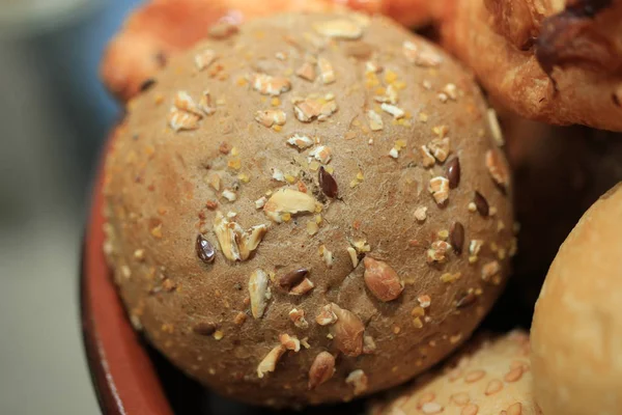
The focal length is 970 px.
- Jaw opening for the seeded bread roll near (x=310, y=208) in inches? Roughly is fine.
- 3 inches.
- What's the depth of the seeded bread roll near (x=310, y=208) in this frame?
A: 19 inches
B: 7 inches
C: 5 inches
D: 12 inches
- B
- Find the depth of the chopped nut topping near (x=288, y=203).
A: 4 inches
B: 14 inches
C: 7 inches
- C
